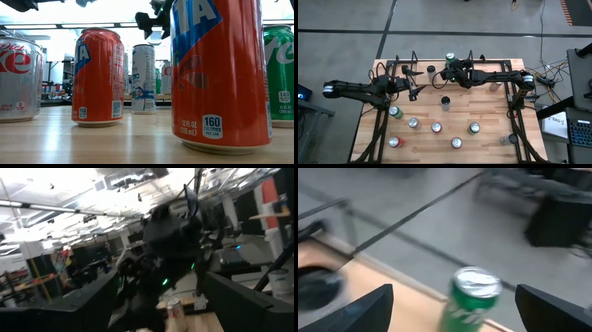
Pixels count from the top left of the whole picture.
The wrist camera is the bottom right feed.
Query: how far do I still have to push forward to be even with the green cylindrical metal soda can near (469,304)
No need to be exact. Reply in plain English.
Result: The remaining forward travel before the fingers are even with the green cylindrical metal soda can near (469,304) is 11 cm.
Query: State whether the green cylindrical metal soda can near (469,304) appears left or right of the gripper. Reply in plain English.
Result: The side of the gripper that the green cylindrical metal soda can near (469,304) is on is the right.
